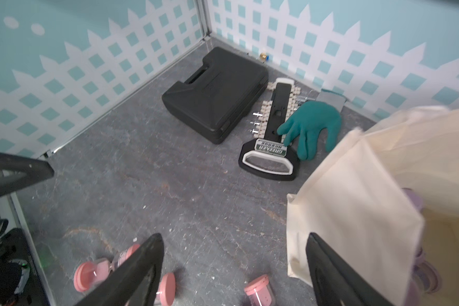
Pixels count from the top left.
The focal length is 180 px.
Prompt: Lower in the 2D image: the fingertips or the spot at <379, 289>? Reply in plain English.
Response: In the 2D image, the spot at <379, 289> appears lower than the fingertips.

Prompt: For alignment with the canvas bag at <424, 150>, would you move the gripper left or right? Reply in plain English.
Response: Relative to the end effector, the canvas bag at <424, 150> falls on the right.

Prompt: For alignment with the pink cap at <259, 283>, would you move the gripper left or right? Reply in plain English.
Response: Relative to the end effector, the pink cap at <259, 283> falls on the right.

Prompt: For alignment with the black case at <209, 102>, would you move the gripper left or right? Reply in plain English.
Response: Relative to the end effector, the black case at <209, 102> falls on the left.

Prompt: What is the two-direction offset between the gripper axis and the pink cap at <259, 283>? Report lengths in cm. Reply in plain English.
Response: The alignment correction needed for the pink cap at <259, 283> in the gripper's own frame is 3.5 centimeters to the right and 20.8 centimeters down.

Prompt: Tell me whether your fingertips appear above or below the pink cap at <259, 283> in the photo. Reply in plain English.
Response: In the photo, the fingertips are above the pink cap at <259, 283>.

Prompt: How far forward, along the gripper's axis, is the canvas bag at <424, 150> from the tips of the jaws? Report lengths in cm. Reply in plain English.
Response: The forward offset of the canvas bag at <424, 150> from the gripper's fingertips along the approach axis is 10.3 centimeters.

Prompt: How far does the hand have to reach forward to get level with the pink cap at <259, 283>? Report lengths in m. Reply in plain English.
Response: For the fingertips to be even with the pink cap at <259, 283>, the arm must advance 0.093 meters.

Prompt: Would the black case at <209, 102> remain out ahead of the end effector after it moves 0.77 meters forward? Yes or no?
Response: No

